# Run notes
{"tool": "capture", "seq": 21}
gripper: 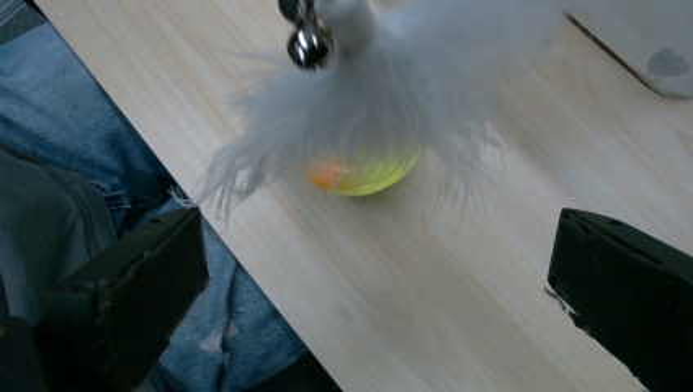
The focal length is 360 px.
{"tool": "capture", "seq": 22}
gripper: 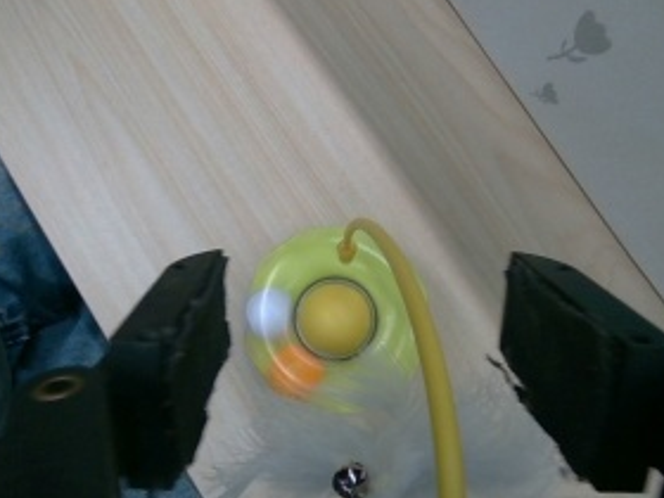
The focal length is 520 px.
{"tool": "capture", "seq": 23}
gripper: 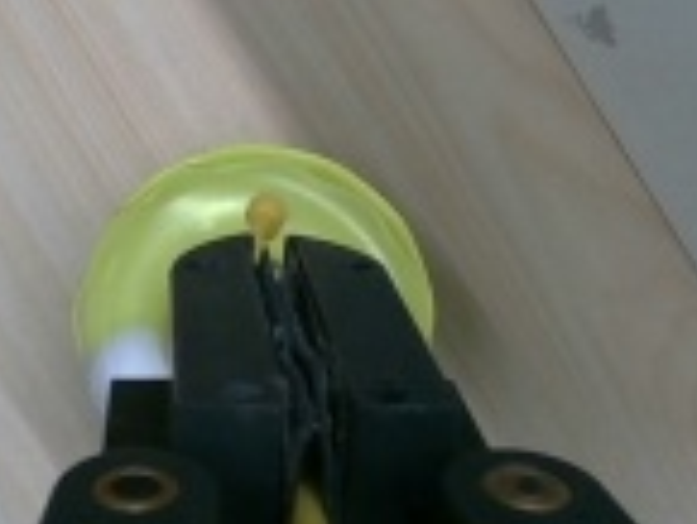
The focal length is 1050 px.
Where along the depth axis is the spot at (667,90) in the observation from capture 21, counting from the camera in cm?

20.8 centimeters

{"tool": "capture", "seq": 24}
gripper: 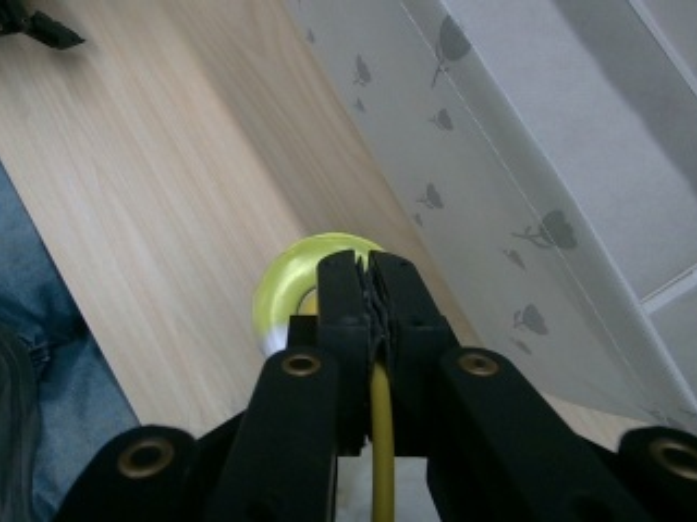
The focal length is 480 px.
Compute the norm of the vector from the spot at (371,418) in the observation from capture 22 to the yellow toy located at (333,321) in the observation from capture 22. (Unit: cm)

6.2 centimeters

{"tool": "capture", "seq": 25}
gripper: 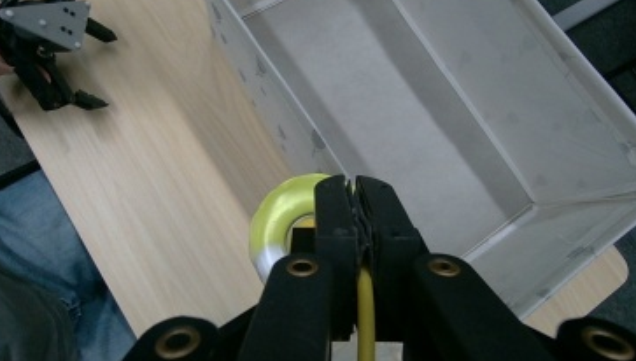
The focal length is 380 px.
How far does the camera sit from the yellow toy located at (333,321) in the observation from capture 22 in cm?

24.3 centimeters

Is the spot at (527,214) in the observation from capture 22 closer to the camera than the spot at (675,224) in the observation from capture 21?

no

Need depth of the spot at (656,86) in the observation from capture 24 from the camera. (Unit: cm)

41.9 centimeters

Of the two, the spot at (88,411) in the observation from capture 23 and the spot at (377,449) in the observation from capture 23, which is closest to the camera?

the spot at (377,449) in the observation from capture 23

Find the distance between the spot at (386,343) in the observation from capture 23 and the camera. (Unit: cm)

9.2 centimeters

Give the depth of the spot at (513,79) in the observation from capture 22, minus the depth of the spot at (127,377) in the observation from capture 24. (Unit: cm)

-7.8 centimeters

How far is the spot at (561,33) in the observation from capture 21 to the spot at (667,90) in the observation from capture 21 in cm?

6.9 centimeters

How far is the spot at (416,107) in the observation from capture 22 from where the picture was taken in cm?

29.9 centimeters

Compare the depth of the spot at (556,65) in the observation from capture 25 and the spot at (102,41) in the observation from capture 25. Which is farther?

the spot at (102,41) in the observation from capture 25

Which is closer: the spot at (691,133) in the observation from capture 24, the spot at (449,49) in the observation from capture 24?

the spot at (449,49) in the observation from capture 24

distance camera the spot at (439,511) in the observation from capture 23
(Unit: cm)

7.5 centimeters

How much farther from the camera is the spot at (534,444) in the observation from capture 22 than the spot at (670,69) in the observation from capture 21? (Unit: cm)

7.1 centimeters

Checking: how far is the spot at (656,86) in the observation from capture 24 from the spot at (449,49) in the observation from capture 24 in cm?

30.4 centimeters

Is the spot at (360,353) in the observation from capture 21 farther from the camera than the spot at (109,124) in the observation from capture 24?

no

